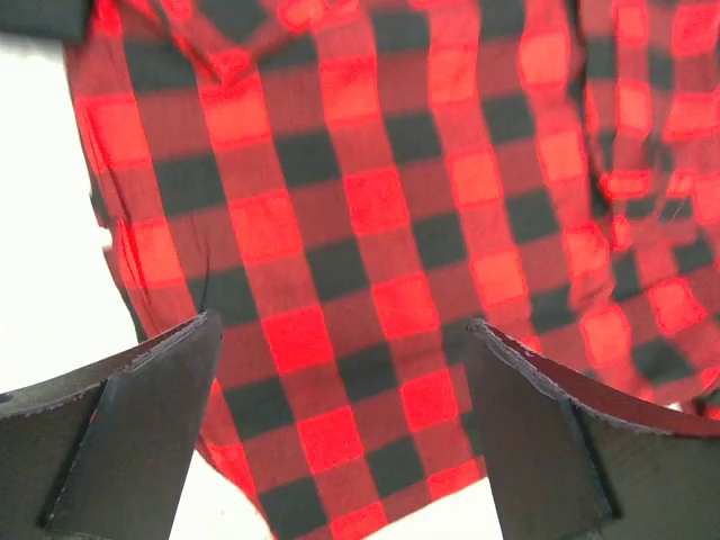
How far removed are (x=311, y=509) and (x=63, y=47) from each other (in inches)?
13.48

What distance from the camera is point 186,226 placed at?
288 millimetres

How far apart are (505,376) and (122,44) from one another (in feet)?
0.996

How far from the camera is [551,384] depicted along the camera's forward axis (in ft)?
0.290

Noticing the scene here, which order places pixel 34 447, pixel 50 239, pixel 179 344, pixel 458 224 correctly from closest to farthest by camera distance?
pixel 34 447, pixel 179 344, pixel 50 239, pixel 458 224

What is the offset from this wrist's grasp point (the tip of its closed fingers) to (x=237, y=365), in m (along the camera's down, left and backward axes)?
(0.044, 0.075, -0.146)

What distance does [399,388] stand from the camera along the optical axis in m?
0.324

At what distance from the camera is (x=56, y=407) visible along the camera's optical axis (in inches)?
2.80

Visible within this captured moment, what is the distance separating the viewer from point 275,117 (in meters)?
0.300

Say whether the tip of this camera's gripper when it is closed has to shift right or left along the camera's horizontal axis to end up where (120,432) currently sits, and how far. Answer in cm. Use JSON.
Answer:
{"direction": "left", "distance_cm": 4.2}

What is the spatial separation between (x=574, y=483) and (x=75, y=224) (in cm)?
29.9

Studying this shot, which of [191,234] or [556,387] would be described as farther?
[191,234]

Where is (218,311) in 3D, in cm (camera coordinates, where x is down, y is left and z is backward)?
(2.5, 9.3, -29.2)

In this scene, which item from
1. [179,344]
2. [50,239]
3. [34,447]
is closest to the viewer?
[34,447]

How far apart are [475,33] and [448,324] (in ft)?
0.723

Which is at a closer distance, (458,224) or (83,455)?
(83,455)

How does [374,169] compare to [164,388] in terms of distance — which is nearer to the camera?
[164,388]

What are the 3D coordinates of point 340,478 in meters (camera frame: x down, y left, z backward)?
(0.148, 0.013, -0.315)

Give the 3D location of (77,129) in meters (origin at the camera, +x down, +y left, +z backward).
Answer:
(-0.089, 0.176, -0.272)

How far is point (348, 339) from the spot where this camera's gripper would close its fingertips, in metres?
0.166

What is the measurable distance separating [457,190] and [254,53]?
17.0cm

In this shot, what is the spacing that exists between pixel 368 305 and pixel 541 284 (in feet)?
0.470

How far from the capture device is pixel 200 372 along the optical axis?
0.426ft

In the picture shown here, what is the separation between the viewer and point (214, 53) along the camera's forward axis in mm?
275

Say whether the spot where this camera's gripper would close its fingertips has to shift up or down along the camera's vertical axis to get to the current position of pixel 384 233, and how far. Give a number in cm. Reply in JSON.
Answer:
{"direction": "up", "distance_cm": 4.6}

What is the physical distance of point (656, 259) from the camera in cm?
38.4

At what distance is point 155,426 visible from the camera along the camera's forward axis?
102 mm
